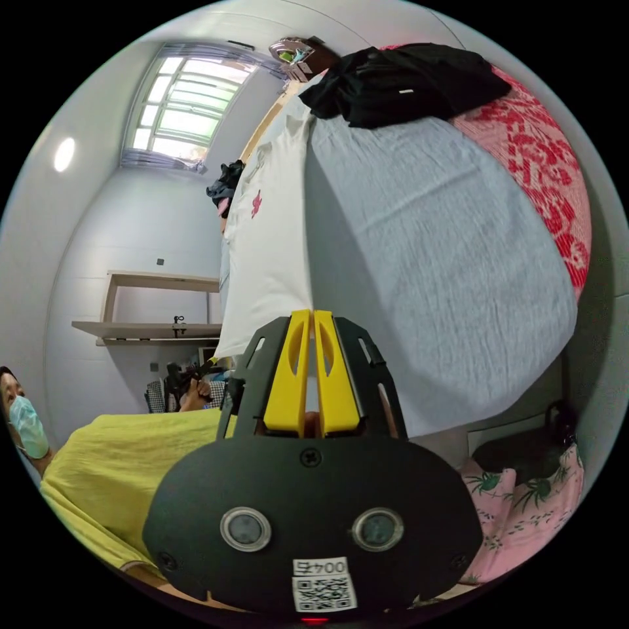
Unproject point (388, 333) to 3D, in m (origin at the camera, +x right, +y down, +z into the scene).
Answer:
(0.122, 0.024, 0.289)

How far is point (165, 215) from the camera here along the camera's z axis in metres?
2.60

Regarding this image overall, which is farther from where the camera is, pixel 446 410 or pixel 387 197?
pixel 387 197

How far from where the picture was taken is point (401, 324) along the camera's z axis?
0.892ft

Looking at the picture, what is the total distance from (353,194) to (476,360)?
38.9 centimetres

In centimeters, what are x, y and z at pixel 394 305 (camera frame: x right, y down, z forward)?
(13.0, -2.2, 28.1)

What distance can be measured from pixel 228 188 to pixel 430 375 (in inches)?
131.37

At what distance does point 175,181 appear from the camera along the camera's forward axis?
2715 millimetres

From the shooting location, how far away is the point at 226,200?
2297 millimetres

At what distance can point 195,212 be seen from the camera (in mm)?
3058

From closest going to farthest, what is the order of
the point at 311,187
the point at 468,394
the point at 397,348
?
1. the point at 468,394
2. the point at 397,348
3. the point at 311,187

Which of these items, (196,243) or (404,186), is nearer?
(404,186)

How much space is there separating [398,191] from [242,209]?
879 millimetres

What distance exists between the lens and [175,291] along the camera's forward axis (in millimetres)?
3001

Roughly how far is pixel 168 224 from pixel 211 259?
124.7 cm

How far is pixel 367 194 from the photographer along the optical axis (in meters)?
0.32

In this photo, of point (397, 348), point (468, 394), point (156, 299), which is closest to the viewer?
point (468, 394)

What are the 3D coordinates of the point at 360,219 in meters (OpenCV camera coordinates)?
(0.092, -0.202, 0.331)

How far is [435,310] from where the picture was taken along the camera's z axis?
23.1cm

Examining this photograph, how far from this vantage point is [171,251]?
2.70m

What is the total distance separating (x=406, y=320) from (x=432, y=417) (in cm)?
15.8

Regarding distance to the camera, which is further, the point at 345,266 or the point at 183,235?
the point at 183,235

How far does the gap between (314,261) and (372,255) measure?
161mm
